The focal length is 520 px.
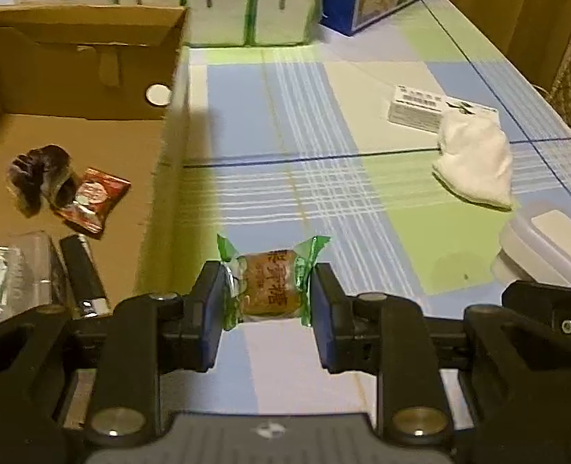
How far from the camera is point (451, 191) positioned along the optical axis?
48.9 cm

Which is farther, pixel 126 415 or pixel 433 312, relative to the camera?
pixel 433 312

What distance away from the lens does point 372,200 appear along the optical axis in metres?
0.476

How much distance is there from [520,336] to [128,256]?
1.149ft

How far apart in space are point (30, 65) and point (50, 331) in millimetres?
457

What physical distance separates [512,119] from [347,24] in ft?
0.863

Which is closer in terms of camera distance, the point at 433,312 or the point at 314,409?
the point at 314,409

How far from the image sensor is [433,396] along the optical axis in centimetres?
7.1

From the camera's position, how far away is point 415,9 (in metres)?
0.774

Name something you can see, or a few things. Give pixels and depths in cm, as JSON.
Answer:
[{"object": "dark crumpled wrapper", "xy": [39, 177], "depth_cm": 41.0}, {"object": "red snack packet", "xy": [94, 198], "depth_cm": 41.0}, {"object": "black lighter", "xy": [87, 274], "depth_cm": 35.6}, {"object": "open cardboard box", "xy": [173, 97], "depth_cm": 33.4}, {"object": "green wrapper", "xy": [267, 288], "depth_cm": 13.9}]

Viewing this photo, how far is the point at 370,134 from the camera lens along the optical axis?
539mm

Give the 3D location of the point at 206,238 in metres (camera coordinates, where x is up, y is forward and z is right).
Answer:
(-0.006, 0.424, -0.065)

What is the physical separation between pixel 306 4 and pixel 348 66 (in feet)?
0.314

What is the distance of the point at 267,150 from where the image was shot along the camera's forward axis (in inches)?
19.94

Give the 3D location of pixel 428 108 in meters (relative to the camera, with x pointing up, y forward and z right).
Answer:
(0.132, 0.539, 0.159)

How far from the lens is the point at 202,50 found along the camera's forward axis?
620 mm

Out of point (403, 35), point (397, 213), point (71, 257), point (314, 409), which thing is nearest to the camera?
point (314, 409)

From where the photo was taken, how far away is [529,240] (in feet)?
0.631
